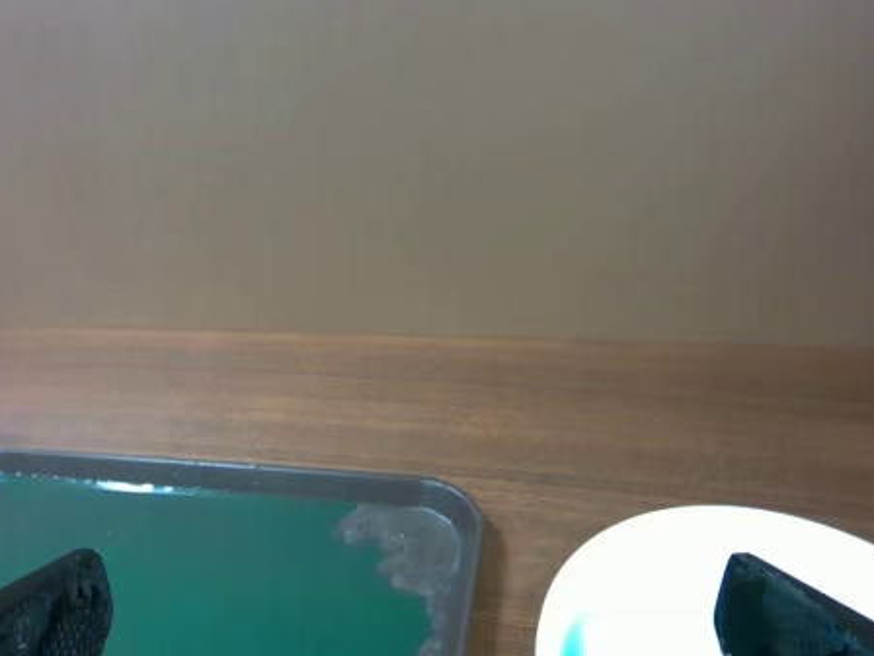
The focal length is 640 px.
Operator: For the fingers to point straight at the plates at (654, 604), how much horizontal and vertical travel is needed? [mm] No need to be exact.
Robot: right by 117 millimetres, down by 170 millimetres
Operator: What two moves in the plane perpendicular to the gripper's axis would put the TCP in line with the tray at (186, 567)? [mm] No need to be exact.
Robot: left by 133 millimetres, down by 194 millimetres
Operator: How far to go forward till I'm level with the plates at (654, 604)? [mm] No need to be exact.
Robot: approx. 158 millimetres
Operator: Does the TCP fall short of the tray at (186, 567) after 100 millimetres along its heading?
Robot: yes
